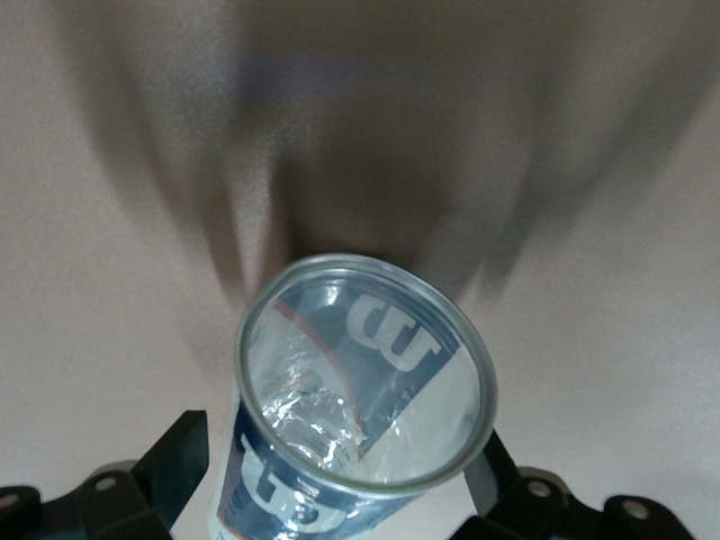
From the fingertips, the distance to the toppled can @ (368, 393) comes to 2.2 centimeters.
